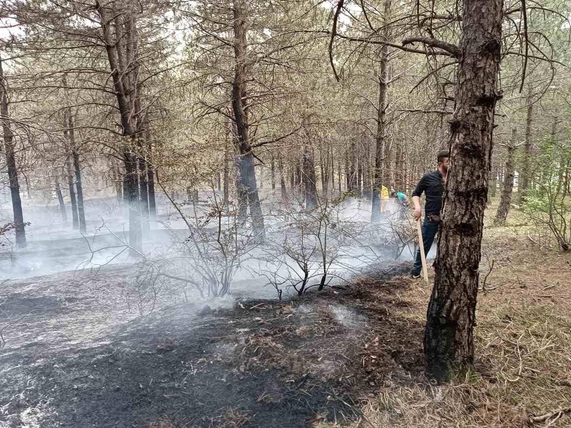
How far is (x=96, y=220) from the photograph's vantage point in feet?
74.9

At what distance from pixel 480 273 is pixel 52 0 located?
9.20 meters

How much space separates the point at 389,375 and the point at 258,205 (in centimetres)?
677

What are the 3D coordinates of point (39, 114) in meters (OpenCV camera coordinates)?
(-6.30, -2.56, 8.98)

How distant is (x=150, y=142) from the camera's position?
671 centimetres

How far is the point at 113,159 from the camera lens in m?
15.6

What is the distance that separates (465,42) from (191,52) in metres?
7.94

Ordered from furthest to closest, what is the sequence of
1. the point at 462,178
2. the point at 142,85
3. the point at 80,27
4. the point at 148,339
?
the point at 142,85
the point at 80,27
the point at 148,339
the point at 462,178

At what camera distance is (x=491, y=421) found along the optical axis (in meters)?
2.52

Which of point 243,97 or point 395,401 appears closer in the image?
point 395,401

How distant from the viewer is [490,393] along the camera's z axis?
277 cm

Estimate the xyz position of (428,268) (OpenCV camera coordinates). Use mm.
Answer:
(2504, 963, 6343)

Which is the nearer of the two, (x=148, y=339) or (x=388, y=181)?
(x=148, y=339)

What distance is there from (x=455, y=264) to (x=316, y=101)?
10.0 metres

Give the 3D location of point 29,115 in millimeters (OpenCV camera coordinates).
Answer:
(-8828, -3396, 12081)

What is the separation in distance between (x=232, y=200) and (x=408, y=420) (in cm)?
386

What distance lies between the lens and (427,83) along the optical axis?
15.9 ft

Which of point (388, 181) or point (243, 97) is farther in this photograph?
point (388, 181)

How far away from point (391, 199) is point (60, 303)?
11.0 meters

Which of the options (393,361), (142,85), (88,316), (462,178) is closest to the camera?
(462,178)

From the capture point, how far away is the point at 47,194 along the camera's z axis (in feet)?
93.3

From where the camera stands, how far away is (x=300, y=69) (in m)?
8.85

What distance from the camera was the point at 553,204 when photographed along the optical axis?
6.38 meters
